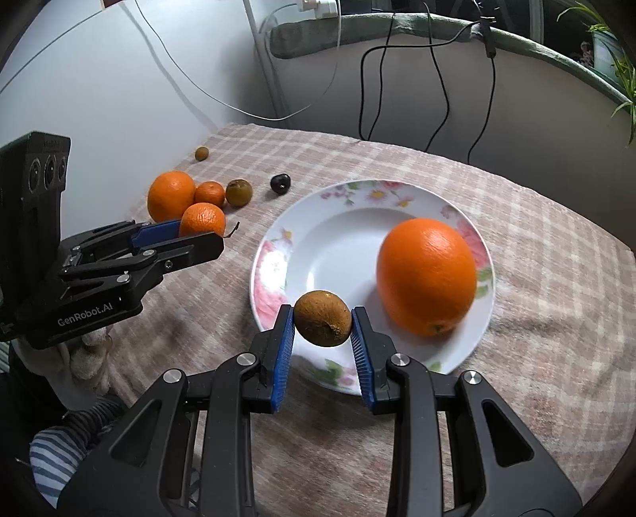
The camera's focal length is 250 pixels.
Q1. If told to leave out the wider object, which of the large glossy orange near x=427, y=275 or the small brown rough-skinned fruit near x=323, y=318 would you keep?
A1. the small brown rough-skinned fruit

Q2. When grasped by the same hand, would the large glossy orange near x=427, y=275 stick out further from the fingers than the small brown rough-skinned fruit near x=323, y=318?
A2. yes

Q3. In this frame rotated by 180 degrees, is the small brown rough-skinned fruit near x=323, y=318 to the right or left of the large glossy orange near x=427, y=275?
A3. right

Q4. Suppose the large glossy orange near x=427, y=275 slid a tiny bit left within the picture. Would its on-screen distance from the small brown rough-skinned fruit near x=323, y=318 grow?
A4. no

